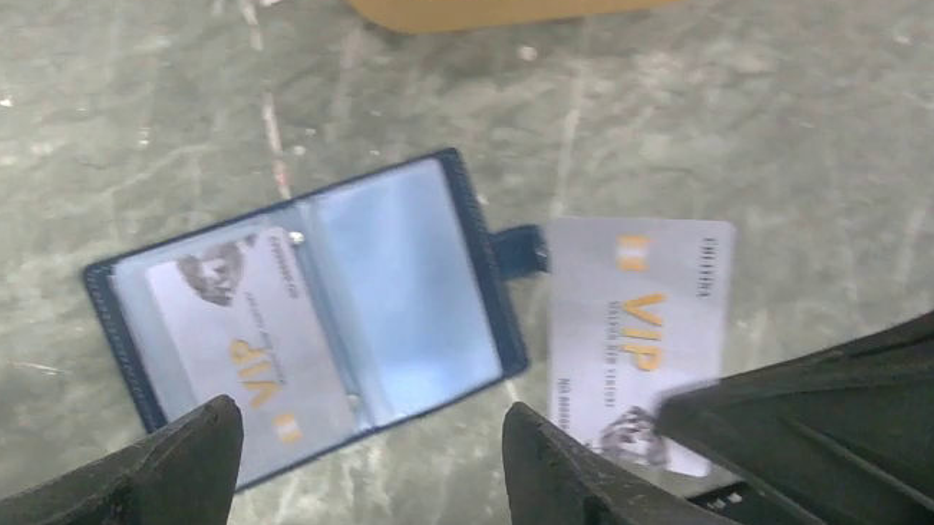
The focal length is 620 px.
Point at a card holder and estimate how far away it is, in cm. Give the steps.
Location: (319, 309)
Edges: (293, 200), (371, 432)
Size in the image = √((371 − 293)² + (432 − 200)²) = 245 px
Real size ≈ 9.9 cm
Depth = focal length × real size / size in the image = 620 × 9.9 / 245 = 25.1 cm
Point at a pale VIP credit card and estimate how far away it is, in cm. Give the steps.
Location: (640, 270)
Edges: (633, 462), (640, 219)
Size in the image = √((640 − 633)² + (462 − 219)²) = 243 px
Real size ≈ 8.2 cm
Depth = focal length × real size / size in the image = 620 × 8.2 / 243 = 20.9 cm
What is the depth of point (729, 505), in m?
0.320
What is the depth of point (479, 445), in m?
0.281
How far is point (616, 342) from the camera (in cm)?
20.2
